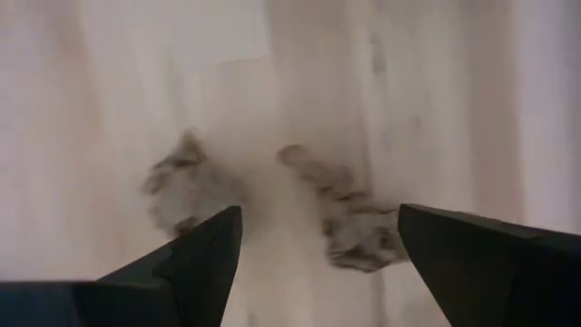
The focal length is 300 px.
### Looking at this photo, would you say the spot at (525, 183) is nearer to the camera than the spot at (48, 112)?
no

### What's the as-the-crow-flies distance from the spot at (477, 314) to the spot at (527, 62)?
~0.160 m

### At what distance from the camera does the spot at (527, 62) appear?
~0.162 m

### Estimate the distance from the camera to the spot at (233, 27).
~0.147 m

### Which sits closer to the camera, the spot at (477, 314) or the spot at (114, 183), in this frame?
the spot at (477, 314)

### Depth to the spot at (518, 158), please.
~0.167 m

